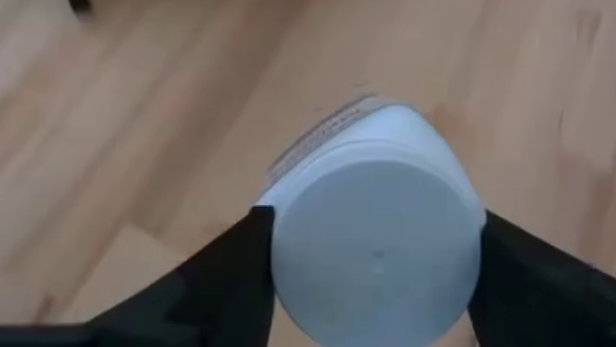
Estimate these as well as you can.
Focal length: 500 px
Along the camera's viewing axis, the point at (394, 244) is 3.5 inches out.
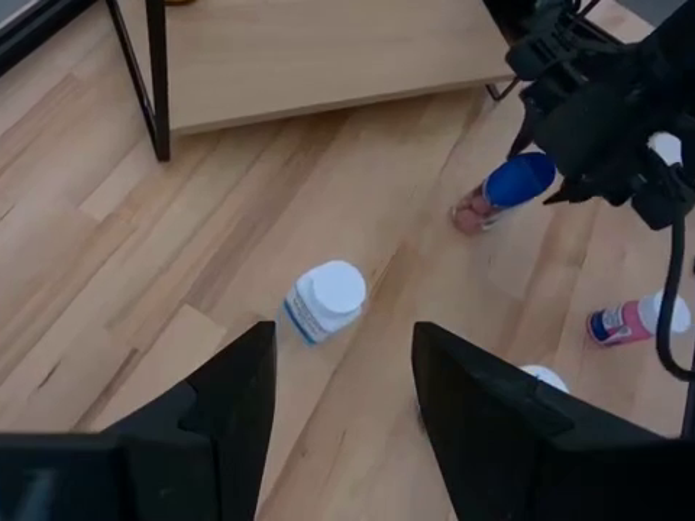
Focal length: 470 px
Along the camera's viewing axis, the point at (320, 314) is 13.1 inches out.
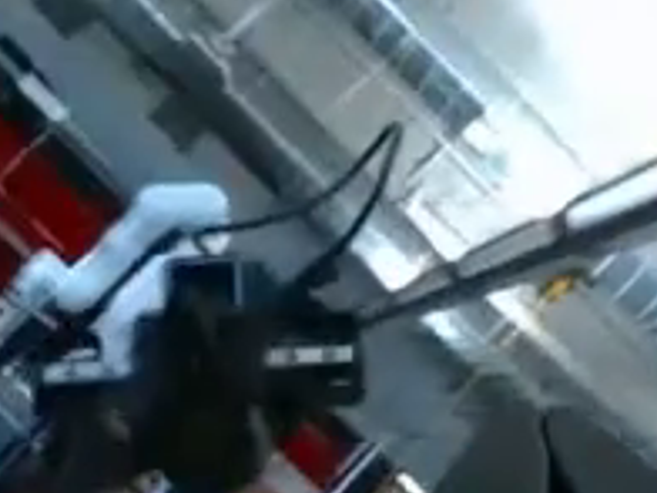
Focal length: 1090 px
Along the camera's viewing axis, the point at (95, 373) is 24.3 inches out.
